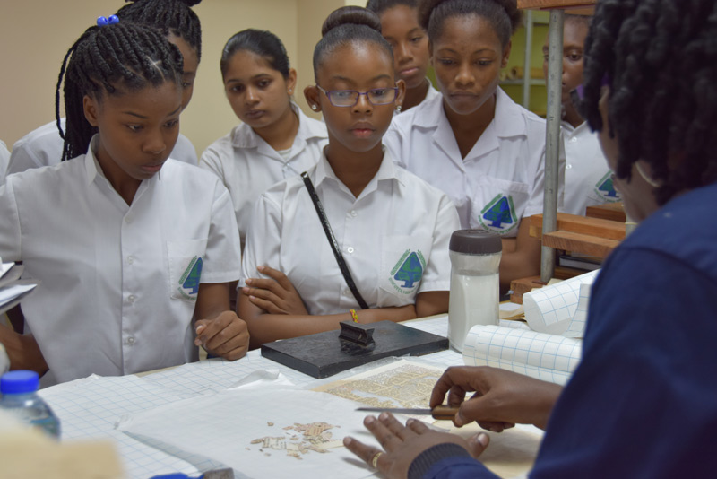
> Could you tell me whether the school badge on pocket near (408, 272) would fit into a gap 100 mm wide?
Yes.
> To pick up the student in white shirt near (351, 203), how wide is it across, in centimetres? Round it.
36 cm.
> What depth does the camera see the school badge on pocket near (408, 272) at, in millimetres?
1932 mm.
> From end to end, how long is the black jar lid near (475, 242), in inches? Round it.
3 in.
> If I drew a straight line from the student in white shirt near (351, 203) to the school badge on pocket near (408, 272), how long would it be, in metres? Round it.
0.17 m.
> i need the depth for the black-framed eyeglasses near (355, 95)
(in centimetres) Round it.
196 cm.
